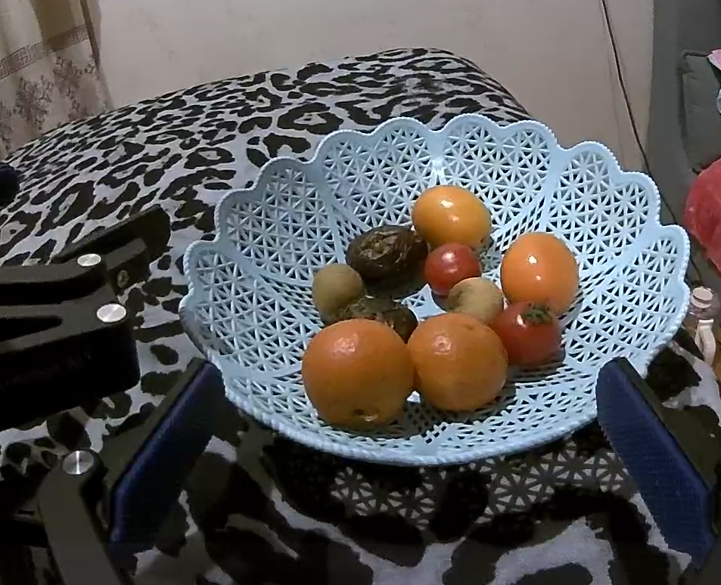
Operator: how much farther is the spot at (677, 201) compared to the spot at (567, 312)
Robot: Close to 902 mm.
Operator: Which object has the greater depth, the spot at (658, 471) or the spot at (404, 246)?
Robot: The spot at (404, 246), it's more distant.
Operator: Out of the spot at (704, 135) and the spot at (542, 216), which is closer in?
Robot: The spot at (542, 216) is nearer the lens.
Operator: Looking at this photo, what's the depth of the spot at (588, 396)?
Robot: Close to 142 mm.
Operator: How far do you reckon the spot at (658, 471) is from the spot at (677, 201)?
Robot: 1372 mm or so.
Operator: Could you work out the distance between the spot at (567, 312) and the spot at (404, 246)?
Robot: About 87 mm.
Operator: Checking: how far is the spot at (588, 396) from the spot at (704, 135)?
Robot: Around 1232 mm, point to point.
